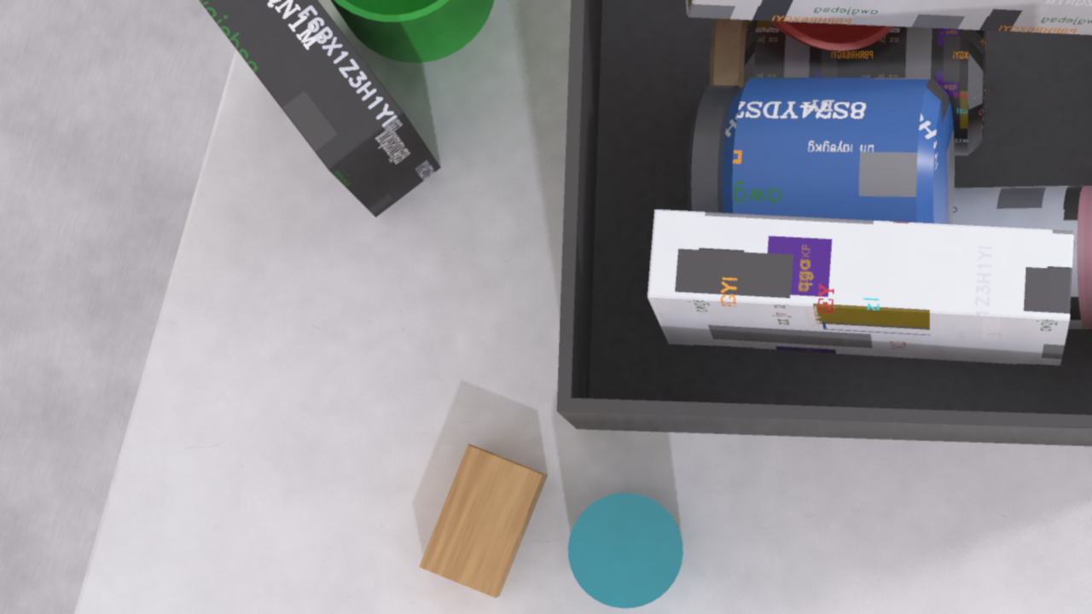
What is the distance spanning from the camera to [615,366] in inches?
51.80

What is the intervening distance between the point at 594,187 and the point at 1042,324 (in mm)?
293

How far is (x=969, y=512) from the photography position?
1.306m

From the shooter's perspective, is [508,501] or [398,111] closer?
[398,111]

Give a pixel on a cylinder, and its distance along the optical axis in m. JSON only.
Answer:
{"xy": [625, 550], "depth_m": 1.247}

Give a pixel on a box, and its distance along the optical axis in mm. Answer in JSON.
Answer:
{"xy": [862, 286], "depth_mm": 1065}

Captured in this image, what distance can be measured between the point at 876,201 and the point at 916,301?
0.261 ft

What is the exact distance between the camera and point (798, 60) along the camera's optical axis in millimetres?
1207

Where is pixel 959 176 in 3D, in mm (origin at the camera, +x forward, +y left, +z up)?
(1315, -195, 62)

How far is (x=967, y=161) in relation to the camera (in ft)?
4.315

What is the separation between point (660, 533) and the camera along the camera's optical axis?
1246 millimetres

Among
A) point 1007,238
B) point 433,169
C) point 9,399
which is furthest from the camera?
point 9,399

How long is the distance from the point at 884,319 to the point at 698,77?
277mm

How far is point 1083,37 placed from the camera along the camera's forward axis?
1.317 metres

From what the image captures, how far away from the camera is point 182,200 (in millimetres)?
2217

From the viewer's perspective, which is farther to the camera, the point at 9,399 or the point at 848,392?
the point at 9,399

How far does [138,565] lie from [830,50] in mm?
410

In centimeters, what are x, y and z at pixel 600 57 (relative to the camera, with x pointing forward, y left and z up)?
(132.2, -2.6, 11.8)

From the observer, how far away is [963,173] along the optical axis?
51.77 inches
